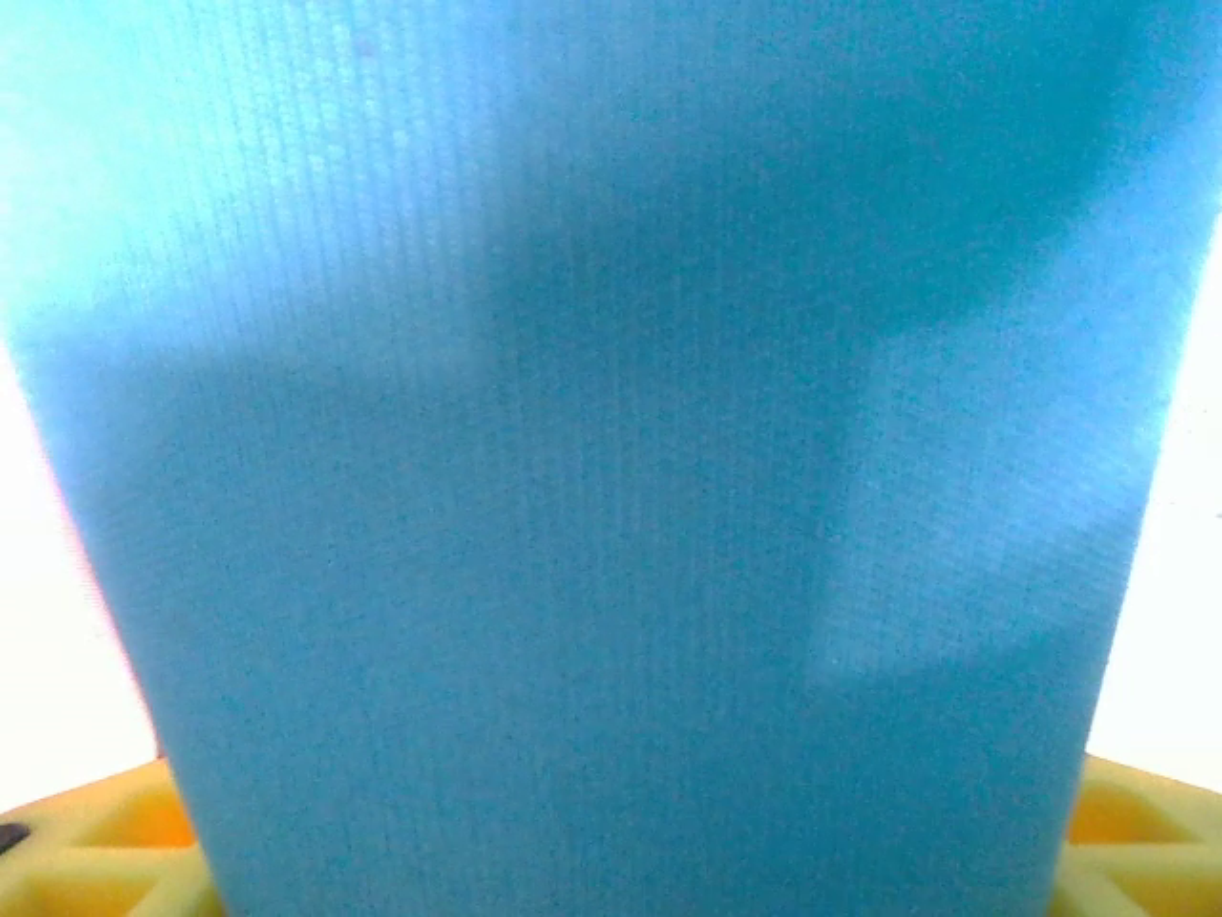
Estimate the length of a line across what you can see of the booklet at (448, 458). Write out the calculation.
Real span ~ 7.6 cm
Opposite edges: (50, 458), (1156, 458)
Apparent span = 1156 - 50 = 1106 px
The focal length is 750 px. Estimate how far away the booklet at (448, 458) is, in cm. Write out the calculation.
Distance = focal length * real span / apparent span = 750 * 7.6 / 1106 = 5.2 cm
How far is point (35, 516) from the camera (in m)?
0.180
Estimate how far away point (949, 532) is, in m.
0.053
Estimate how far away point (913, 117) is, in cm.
4.5
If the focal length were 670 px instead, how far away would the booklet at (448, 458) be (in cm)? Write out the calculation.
Distance = focal length * real span / apparent span = 670 * 7.6 / 1106 = 4.6 cm
